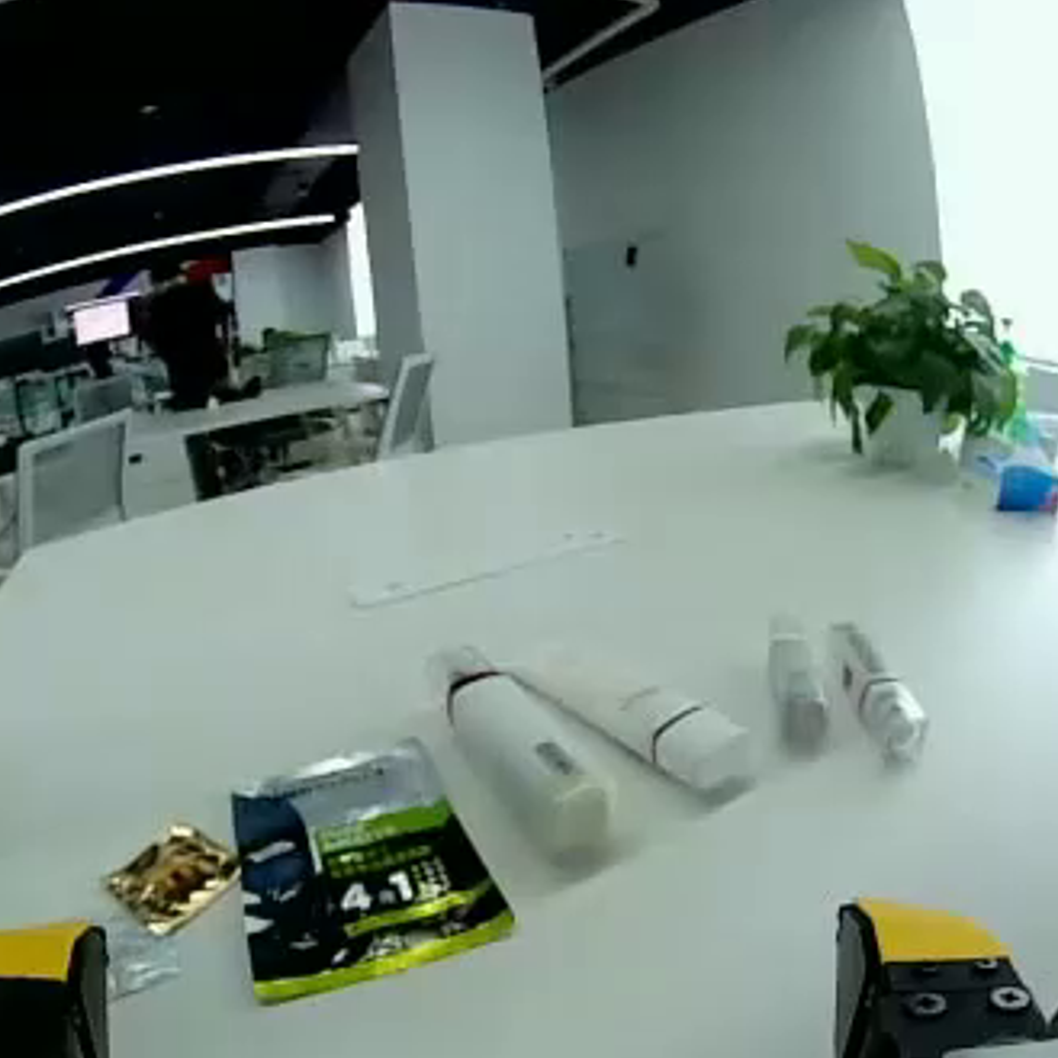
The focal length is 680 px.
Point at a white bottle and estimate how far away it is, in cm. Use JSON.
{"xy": [506, 734], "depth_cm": 34.7}
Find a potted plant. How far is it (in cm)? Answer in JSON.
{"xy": [914, 364], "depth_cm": 79.8}
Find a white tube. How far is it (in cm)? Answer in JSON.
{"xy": [686, 738], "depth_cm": 34.3}
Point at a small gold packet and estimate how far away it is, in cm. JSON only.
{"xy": [184, 866], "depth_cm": 31.8}
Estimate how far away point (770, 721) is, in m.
0.388
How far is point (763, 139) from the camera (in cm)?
234.1
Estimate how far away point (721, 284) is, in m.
2.897
